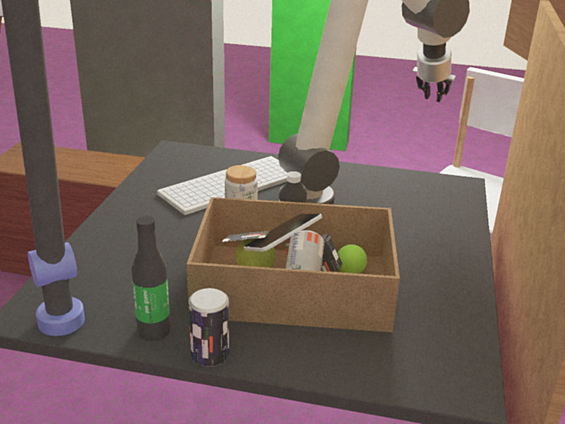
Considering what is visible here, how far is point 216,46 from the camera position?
2748 millimetres

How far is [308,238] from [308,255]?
3.7 centimetres

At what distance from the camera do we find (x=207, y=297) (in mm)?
1147

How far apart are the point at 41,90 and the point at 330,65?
71.0 centimetres

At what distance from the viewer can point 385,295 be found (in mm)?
1237

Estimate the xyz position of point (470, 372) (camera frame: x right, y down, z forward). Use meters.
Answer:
(0.323, 0.276, 1.186)

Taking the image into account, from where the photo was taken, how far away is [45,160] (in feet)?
3.481

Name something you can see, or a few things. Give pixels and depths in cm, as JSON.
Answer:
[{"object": "bottle", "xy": [150, 284], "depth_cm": 117.5}, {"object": "card", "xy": [246, 236], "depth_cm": 137.9}]

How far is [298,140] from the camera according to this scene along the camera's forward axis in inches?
63.48

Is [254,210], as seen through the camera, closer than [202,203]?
Yes

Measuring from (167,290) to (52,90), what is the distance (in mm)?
3854

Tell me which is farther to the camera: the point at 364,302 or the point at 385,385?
the point at 364,302

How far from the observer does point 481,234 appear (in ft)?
5.239

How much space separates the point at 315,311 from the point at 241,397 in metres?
1.048

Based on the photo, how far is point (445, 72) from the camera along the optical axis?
165.5cm

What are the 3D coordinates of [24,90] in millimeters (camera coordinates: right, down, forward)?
(-368, -174, 985)

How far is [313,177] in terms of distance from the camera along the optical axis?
160.1 cm

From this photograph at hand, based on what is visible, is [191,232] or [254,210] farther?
[191,232]
